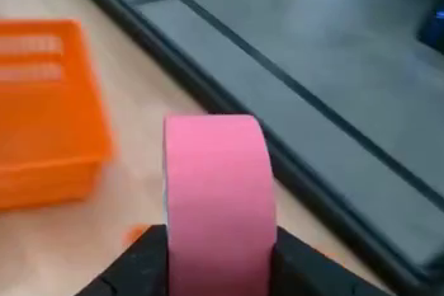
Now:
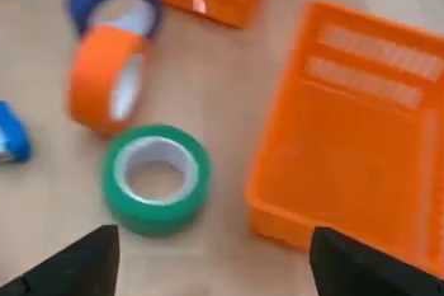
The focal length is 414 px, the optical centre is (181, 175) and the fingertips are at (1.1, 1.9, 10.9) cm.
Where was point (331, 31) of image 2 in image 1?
out of view
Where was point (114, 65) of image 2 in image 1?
out of view
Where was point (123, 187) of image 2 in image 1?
out of view
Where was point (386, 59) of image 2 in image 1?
[17, 49]
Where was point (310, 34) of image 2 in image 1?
out of view
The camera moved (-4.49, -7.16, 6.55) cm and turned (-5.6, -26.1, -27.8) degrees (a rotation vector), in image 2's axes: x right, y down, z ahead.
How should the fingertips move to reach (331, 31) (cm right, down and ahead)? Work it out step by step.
Match in image 1: out of view, so can't triangulate
Estimated depth ≈ 26.4 cm
Right of the camera ≈ 9.7 cm
Down from the camera ≈ -9.3 cm
From the fingertips = (right, down, depth) - fingertips = (9.7, -9.3, 26.4) - (1.1, 1.9, 10.9) = (8.6, -11.2, 15.5) cm
Would closing now pinch that exact spot? no
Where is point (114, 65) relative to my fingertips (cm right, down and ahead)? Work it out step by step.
Match in image 1: out of view, so can't triangulate
Estimated depth ≈ 21.8 cm
Right of the camera = (x - centre x) × depth / focal length = (114 - 181) × 21.8 / 414 = -3.5 cm
Down from the camera = (y - centre y) × depth / focal length = (65 - 175) × 21.8 / 414 = -5.8 cm
From the fingertips = (right, down, depth) - fingertips = (-3.5, -5.8, 21.8) - (1.1, 1.9, 10.9) = (-4.6, -7.7, 10.9) cm
Would closing now pinch that exact spot? no
